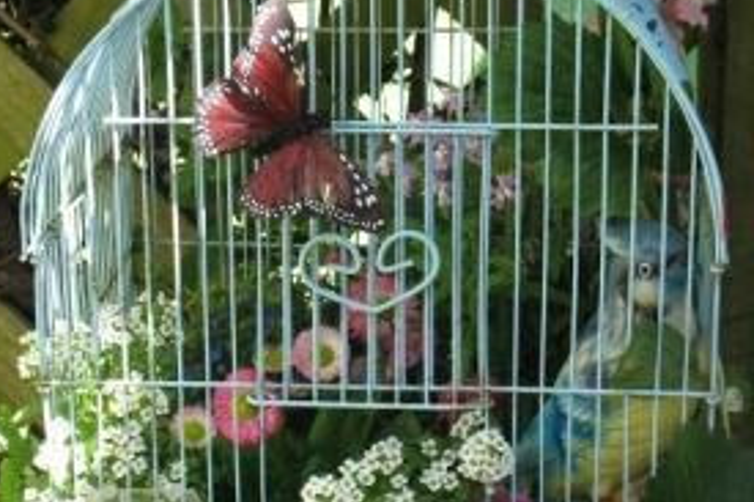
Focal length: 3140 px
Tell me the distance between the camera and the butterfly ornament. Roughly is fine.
1.3 meters
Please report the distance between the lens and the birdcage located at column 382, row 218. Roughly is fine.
1.3 meters
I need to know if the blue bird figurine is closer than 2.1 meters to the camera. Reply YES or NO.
YES
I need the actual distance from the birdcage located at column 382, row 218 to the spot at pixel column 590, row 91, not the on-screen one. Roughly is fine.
0.1 meters
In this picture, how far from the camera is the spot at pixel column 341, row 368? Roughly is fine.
1.4 meters
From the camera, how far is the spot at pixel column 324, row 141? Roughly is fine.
1.3 meters
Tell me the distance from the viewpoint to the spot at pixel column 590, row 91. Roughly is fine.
1.4 meters
